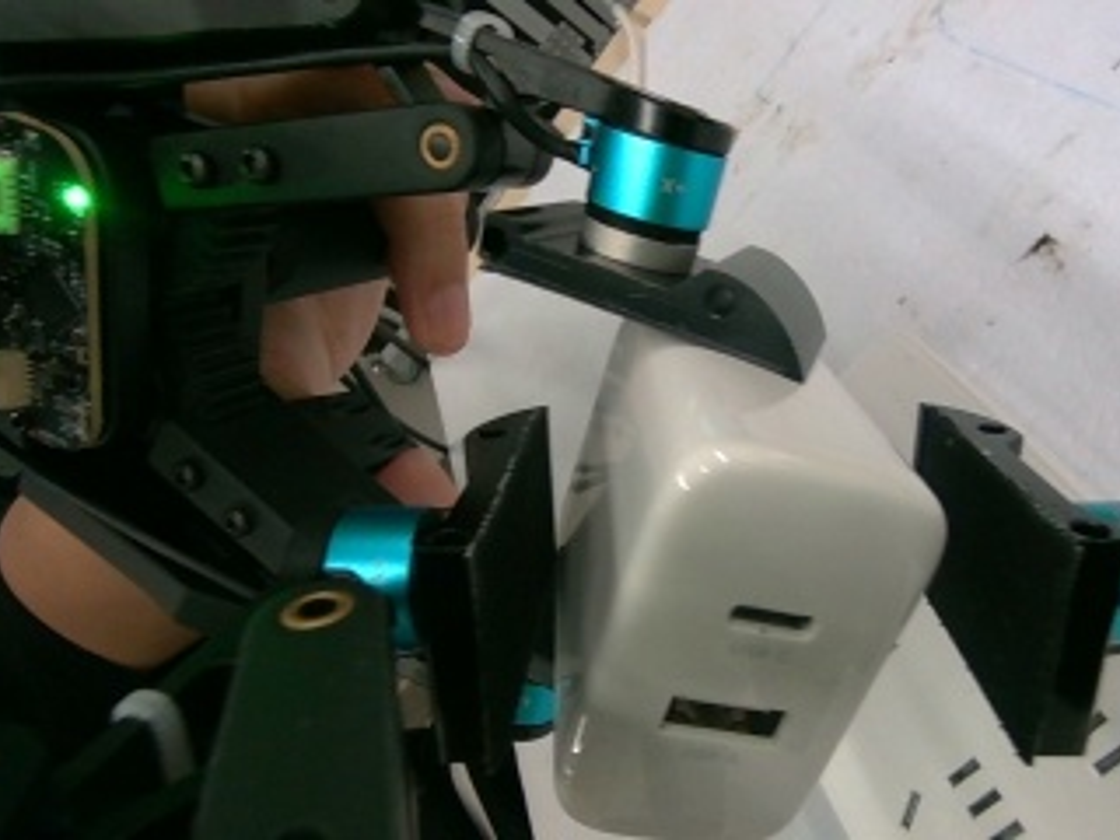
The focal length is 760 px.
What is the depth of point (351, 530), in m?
0.09
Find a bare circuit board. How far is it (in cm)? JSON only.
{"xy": [40, 190], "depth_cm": 8.2}
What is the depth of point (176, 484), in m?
0.09
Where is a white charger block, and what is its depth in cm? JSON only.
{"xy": [754, 519], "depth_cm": 5.3}
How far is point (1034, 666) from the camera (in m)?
0.09
